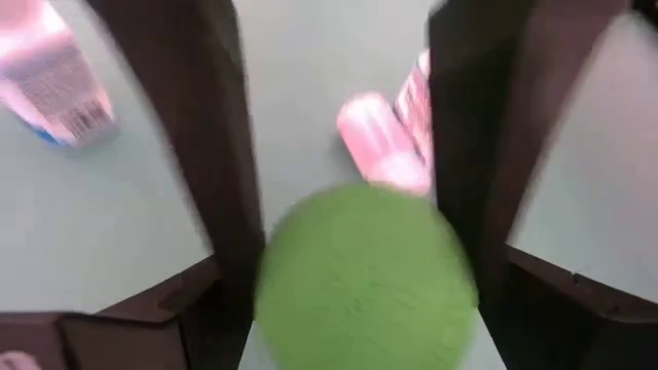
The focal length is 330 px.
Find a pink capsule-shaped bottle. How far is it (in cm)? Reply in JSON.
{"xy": [377, 140], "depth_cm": 18.3}
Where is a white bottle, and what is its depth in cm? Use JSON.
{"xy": [51, 88], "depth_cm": 14.4}
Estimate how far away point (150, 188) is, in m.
0.174
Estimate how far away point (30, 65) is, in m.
0.133
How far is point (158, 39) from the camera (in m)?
0.056
